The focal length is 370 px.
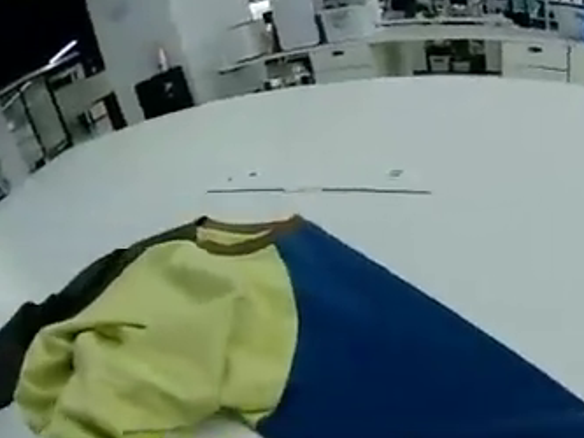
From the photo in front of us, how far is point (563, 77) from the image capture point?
1563 mm

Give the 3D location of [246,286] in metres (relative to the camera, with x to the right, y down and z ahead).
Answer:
(-0.038, 0.054, 0.296)

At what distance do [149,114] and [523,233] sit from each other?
108.04 inches

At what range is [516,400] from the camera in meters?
0.153

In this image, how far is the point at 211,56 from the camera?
2.602m

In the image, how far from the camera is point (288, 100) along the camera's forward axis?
89.7cm

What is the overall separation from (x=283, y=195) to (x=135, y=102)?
111.33 inches

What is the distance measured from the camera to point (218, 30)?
2.636 meters

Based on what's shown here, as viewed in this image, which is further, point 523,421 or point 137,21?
point 137,21

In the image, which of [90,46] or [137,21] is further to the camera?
[90,46]

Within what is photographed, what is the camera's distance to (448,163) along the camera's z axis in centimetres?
41.2

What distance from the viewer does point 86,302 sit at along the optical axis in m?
0.356

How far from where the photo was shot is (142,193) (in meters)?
0.604

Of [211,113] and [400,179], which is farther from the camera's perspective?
[211,113]

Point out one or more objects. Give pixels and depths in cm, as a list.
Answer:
- white table (549, 214): 28.7 cm

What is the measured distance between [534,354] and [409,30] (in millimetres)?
2614

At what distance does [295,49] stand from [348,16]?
1.324ft

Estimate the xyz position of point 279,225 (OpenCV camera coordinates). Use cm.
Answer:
(-1.2, 0.6, 37.4)
